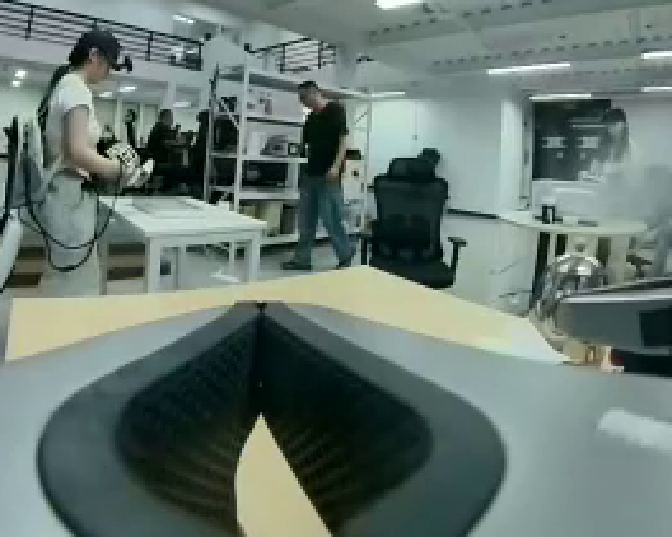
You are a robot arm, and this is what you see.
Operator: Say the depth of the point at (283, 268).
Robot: 3.63 meters
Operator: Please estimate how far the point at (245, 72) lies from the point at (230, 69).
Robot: 0.31 meters
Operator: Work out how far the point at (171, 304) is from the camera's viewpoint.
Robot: 0.82 meters
